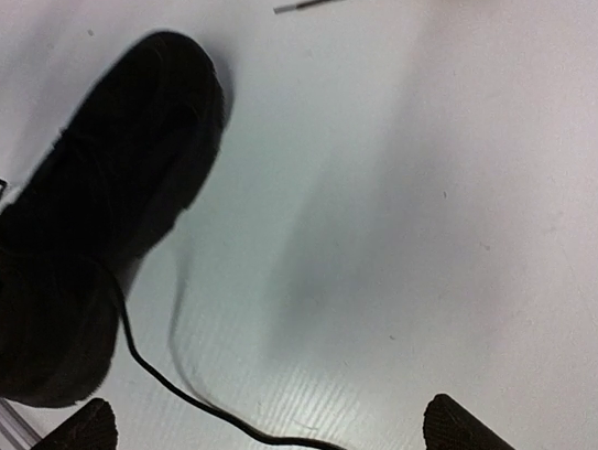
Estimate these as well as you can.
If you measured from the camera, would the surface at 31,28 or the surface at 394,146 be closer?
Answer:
The surface at 394,146.
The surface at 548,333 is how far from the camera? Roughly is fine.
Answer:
0.19 m.
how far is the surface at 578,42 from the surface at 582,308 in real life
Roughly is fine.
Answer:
0.20 m.
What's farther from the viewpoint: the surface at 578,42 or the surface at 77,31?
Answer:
The surface at 77,31.
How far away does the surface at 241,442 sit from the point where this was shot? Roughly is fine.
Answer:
0.21 m.
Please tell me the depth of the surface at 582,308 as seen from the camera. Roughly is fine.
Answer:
0.19 m.
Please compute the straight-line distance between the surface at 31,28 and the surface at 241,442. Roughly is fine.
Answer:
0.48 m.
